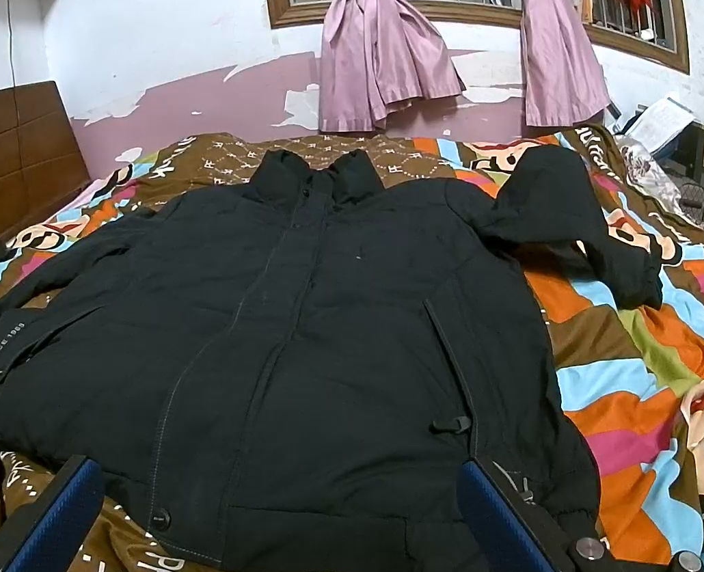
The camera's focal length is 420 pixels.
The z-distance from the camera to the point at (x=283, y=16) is 123 cm.
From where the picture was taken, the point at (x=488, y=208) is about 54 cm away.
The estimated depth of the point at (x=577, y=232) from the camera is 40 cm.
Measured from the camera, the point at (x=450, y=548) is 17 cm away.
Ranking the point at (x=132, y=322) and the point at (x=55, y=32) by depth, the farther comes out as the point at (x=55, y=32).
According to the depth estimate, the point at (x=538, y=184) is 45 cm from the camera.
